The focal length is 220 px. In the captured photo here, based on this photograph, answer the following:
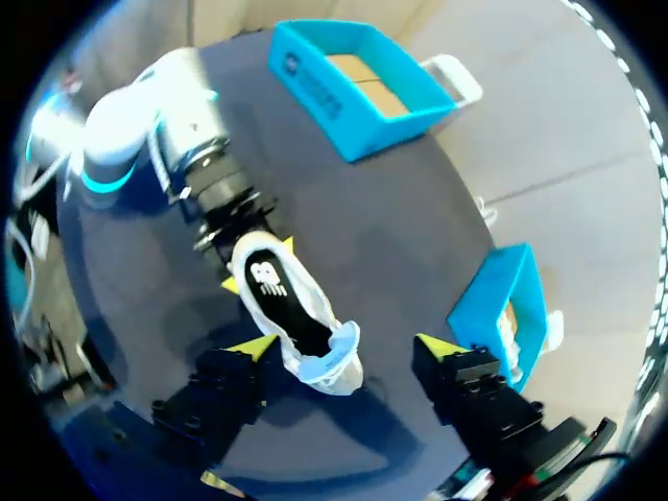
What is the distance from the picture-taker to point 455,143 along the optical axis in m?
1.394

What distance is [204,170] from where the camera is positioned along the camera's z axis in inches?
8.00

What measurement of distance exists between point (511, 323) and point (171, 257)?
0.965 m

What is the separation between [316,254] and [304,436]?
354 mm

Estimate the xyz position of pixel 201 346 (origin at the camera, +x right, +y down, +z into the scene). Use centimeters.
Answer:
(-23.2, 14.1, 27.0)

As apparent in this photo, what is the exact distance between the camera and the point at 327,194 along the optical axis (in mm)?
389

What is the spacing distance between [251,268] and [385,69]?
2.064 feet

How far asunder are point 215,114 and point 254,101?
8.27 inches

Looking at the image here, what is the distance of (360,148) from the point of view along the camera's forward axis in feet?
1.215

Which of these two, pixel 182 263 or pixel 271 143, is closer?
pixel 182 263

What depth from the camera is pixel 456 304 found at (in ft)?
1.610

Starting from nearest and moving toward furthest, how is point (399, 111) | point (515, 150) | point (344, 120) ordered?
point (344, 120) → point (399, 111) → point (515, 150)

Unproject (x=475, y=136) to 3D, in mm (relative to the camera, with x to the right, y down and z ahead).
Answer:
(910, -866, 1216)

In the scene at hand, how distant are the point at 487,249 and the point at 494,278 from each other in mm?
152

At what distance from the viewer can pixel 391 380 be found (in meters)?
0.396

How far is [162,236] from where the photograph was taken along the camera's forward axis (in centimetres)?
26.2

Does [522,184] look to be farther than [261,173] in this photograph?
Yes

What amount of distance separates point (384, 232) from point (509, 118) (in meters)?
1.361

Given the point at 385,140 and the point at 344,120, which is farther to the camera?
the point at 385,140

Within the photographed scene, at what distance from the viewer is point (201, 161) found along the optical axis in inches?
7.97

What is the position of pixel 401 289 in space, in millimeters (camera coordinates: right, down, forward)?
(105, 66, 427)

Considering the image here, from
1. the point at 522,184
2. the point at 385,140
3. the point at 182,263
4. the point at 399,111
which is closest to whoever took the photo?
the point at 182,263

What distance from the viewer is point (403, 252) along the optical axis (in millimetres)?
441
